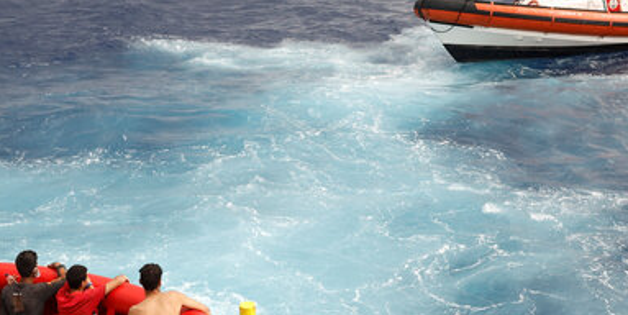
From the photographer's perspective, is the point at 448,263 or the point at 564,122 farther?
the point at 564,122

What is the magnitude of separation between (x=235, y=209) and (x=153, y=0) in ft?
108

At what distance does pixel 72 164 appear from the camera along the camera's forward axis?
54.8ft

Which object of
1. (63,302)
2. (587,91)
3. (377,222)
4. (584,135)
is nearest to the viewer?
(63,302)

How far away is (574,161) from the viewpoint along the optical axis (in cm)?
1701

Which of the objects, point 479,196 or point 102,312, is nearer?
point 102,312

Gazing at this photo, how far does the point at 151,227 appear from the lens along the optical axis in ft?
44.2

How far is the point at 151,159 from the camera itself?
55.6 feet

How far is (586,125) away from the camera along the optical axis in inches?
768

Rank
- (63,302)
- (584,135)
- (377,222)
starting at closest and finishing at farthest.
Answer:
(63,302) < (377,222) < (584,135)

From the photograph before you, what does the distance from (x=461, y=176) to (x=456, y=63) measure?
407 inches

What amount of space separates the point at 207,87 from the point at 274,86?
78.8 inches

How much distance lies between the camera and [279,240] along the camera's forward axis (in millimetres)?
13025

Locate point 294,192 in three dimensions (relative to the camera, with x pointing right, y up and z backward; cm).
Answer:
(-38, -67, -1498)

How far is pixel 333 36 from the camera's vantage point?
3161 centimetres

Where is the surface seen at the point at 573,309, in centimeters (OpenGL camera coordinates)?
(358, -211, -1107)

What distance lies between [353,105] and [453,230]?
25.6ft

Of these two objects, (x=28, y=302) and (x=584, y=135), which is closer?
(x=28, y=302)

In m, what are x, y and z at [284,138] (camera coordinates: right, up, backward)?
(-0.69, 0.42, -18.08)

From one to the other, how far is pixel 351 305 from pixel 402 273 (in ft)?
4.14

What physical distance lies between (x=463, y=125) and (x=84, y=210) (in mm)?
9491

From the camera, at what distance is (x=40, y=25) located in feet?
119

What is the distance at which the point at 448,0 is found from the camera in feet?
78.0
